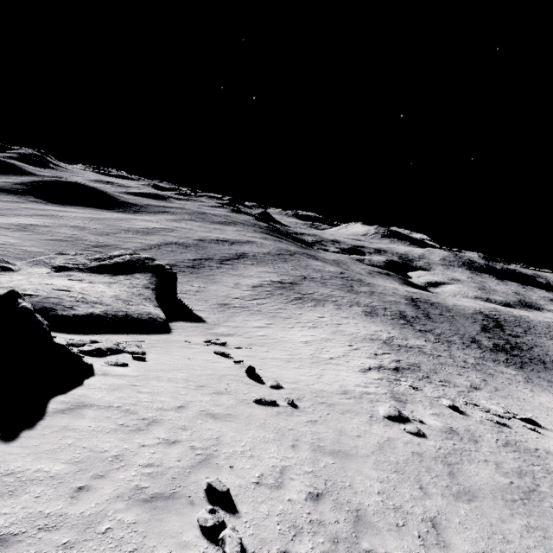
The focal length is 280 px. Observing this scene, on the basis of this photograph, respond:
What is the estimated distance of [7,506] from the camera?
187 inches

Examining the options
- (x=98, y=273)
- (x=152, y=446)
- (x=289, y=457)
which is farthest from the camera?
(x=98, y=273)

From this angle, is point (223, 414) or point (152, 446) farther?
point (223, 414)

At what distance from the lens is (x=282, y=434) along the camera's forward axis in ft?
32.1

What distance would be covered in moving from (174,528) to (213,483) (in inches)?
49.1

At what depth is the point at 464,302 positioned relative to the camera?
77.1 m

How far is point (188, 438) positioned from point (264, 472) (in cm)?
240

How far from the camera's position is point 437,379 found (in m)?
24.1

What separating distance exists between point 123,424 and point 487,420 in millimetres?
19899

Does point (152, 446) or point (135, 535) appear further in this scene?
point (152, 446)

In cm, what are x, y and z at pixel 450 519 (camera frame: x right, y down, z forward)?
(476, 666, 757)

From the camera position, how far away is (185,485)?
636cm

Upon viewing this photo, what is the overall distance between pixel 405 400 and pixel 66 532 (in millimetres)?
17188

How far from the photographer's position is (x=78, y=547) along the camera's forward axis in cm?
445

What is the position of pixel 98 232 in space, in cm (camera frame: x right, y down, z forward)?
(-4503, -1107, 7012)

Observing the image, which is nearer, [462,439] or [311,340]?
[462,439]

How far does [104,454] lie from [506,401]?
2871 cm

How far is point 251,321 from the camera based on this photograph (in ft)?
109

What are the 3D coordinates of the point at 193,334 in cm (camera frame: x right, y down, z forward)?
(-737, 521, 2470)

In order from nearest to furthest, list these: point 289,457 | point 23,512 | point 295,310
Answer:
1. point 23,512
2. point 289,457
3. point 295,310

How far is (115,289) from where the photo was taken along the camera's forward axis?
28844mm

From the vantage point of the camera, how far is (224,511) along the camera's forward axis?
595cm

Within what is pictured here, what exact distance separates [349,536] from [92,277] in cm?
3559
